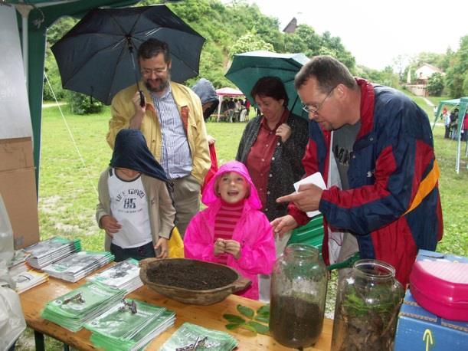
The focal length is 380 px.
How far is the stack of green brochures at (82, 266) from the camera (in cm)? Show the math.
Opposite edges: (53, 277), (109, 252)
Real size ≈ 30.4 cm
Apparent size = √((109 - 53)² + (277 - 252)²) = 61 px
Depth = focal length · real size / apparent size = 380 · 30.4 / 61 = 189.4 cm
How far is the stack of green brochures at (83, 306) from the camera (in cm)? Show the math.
Opposite edges: (51, 322), (117, 288)
Real size ≈ 29.1 cm
Apparent size = √((117 - 51)² + (322 - 288)²) = 74 px
Depth = focal length · real size / apparent size = 380 · 29.1 / 74 = 149.4 cm
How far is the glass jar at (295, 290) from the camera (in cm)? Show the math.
Opposite edges: (303, 244), (292, 348)
Real size ≈ 35.2 cm
Apparent size = √((303 - 292)² + (348 - 244)²) = 105 px
Depth = focal length · real size / apparent size = 380 · 35.2 / 105 = 127.4 cm
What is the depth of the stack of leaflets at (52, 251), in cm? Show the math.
Opposite edges: (27, 263), (78, 239)
Real size ≈ 30.2 cm
Apparent size = √((78 - 27)² + (263 - 239)²) = 56 px
Depth = focal length · real size / apparent size = 380 · 30.2 / 56 = 204.9 cm
